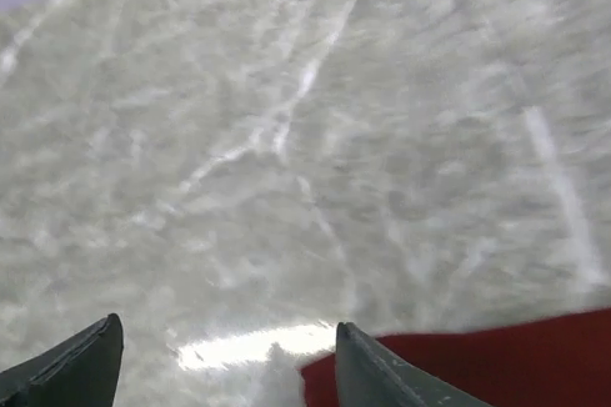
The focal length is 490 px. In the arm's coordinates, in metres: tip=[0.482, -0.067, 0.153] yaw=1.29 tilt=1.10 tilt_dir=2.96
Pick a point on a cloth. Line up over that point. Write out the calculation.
Cloth: pixel (571, 371)
Spot straight below the gripper: (283, 353)
Offset right in the picture ≈ 0.143 m
Offset up in the picture ≈ -0.010 m
Picture right, in the arm's axes = (cos(yaw), sin(yaw)) = (cos(1.29), sin(1.29)) = (0.277, 0.961)
Picture up, in the arm's axes = (-sin(yaw), cos(yaw)) = (-0.961, 0.277)
Move = offset right * picture right + offset up * picture up = 0.143 * (0.277, 0.961) + (-0.010) * (-0.961, 0.277) = (0.049, 0.135) m
Target = tip + move = (0.482, -0.067) + (0.049, 0.135) = (0.531, 0.068) m
Length of the move = sqrt(0.049^2 + 0.135^2) = 0.144 m
Lined up already (within 0.02 m)? 0.144 >= 0.02, so no
